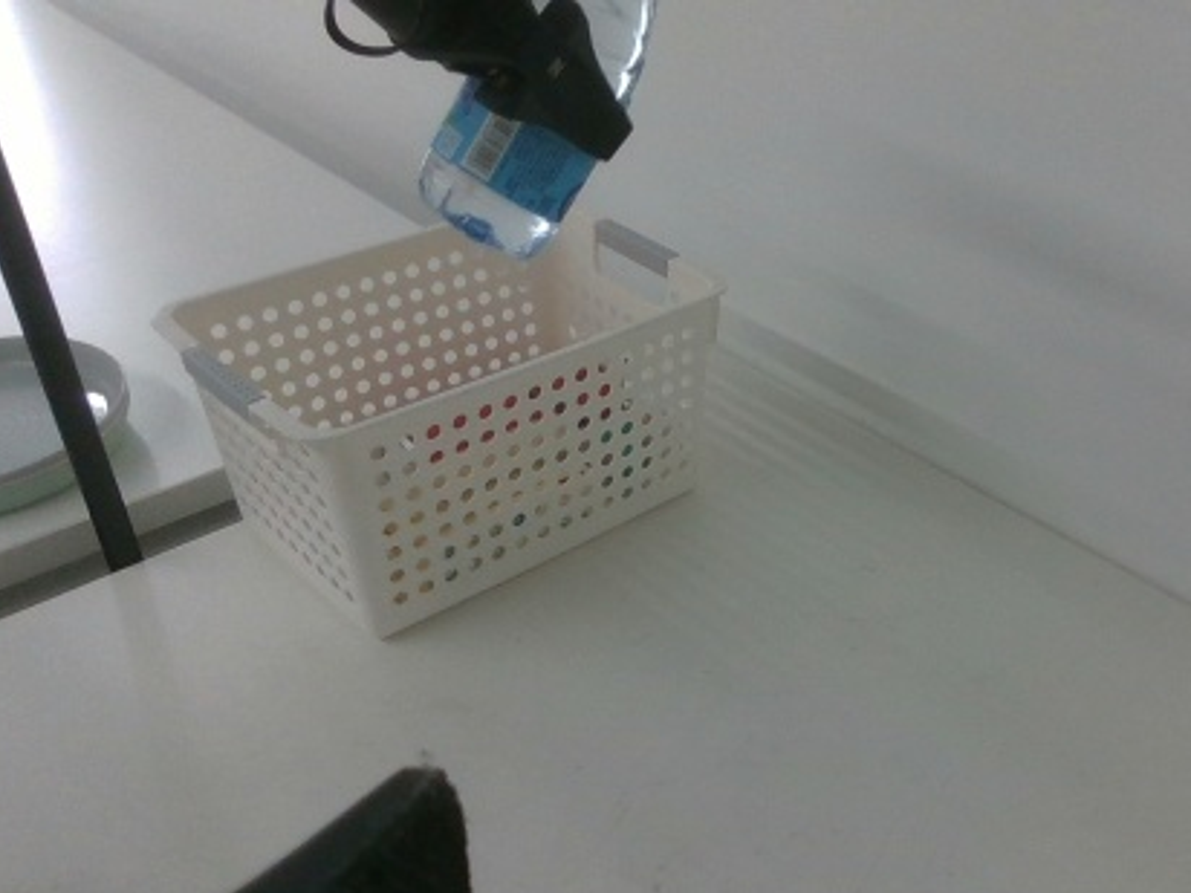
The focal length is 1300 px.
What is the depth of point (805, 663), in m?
0.706
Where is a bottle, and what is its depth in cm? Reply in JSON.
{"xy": [510, 174], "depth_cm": 55.2}
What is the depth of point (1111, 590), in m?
0.771
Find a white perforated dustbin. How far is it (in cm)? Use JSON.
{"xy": [452, 420], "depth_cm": 66.0}
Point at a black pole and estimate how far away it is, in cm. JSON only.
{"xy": [33, 290], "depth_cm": 63.5}
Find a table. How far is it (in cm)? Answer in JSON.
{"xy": [1030, 723], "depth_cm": 67.6}
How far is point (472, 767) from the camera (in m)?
0.632
